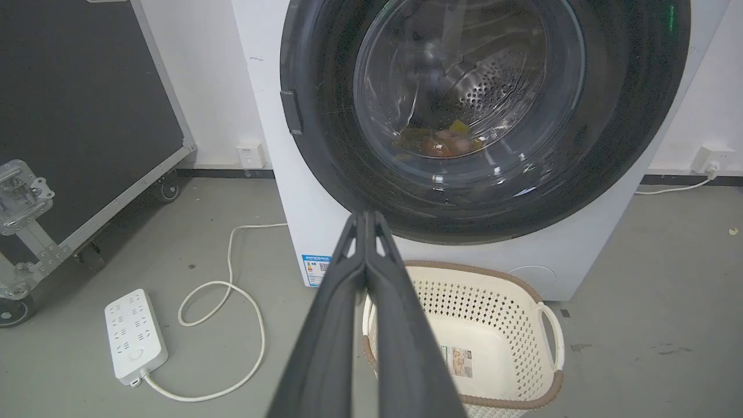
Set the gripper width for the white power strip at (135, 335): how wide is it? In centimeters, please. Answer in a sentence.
Measured across, the white power strip at (135, 335) comes to 11.1 cm.

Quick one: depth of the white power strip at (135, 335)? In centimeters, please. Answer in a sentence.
Seen from the camera, the white power strip at (135, 335) lies at a depth of 62.8 cm.

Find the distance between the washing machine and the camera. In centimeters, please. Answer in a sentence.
From the lens, the washing machine is about 45.1 cm away.

